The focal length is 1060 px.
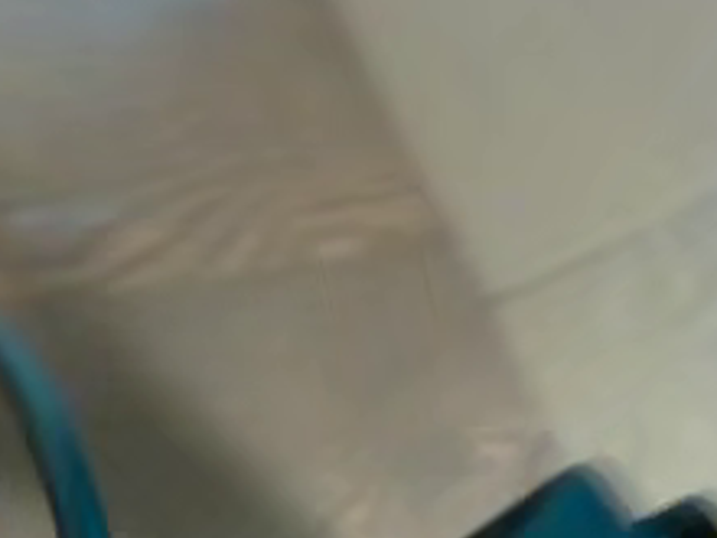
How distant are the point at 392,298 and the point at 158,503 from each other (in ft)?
1.193

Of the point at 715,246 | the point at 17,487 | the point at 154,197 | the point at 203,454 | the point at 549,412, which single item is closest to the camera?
the point at 17,487

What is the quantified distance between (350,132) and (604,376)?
0.966 feet

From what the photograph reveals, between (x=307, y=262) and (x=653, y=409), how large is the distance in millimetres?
349

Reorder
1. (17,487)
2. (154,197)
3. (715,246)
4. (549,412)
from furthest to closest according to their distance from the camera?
(549,412), (715,246), (154,197), (17,487)

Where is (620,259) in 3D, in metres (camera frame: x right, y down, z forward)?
(0.204, -0.005, 0.933)

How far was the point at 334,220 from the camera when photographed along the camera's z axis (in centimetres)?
80.8

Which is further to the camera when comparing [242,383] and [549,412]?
[549,412]

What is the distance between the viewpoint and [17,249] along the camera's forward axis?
50.2 centimetres

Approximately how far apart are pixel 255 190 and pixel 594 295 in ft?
1.125

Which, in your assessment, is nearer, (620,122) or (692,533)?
(692,533)

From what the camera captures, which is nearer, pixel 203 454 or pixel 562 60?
pixel 203 454

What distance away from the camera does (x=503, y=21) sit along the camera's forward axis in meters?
0.959

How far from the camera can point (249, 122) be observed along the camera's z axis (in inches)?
30.36

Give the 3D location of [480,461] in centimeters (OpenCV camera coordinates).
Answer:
(8.8, 14.6, 82.6)

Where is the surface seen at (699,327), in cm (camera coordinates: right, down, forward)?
(25.9, 5.0, 91.0)

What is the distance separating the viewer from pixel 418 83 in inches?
39.22

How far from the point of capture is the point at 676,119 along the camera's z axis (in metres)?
0.906

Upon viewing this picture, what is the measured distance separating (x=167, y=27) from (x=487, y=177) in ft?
1.137

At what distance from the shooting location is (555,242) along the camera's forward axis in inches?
37.63

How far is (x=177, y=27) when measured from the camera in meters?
0.748

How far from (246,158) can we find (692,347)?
1.318 feet

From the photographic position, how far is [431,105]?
0.993 metres
